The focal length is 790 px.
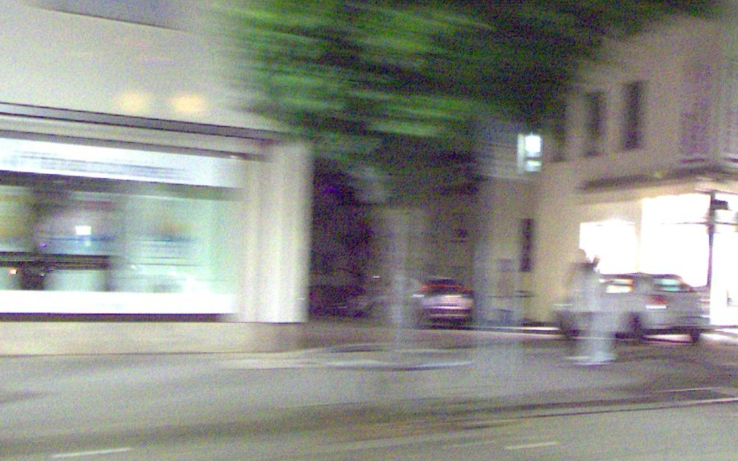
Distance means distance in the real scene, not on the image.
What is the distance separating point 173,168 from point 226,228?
107cm

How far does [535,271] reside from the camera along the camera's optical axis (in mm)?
25485

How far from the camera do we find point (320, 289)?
48345 millimetres

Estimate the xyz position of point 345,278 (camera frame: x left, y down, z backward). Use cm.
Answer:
(152, 323, -5565)

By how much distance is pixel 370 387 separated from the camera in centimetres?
847

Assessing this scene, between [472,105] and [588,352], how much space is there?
20.1ft

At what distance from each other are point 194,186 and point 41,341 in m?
2.92

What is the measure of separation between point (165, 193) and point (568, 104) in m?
6.89

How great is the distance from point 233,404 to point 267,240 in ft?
14.8

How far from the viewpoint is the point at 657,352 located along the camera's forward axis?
480 inches

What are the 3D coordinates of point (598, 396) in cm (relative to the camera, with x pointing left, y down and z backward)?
(-250, 173, -834)

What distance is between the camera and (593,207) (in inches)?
895

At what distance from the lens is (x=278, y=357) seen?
10505mm

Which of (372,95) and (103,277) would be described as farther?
(103,277)

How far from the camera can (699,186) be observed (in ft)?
61.8

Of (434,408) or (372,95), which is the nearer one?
(372,95)

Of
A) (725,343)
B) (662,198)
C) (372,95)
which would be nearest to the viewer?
(372,95)

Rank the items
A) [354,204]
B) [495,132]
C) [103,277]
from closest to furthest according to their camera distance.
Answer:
[495,132]
[103,277]
[354,204]

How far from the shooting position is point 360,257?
4593 centimetres

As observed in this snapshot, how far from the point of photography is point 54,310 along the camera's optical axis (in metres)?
10.9

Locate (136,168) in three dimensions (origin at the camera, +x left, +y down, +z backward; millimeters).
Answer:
(3141, -804, -11262)

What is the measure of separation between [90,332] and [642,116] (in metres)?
15.4

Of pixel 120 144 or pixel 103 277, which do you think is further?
pixel 103 277
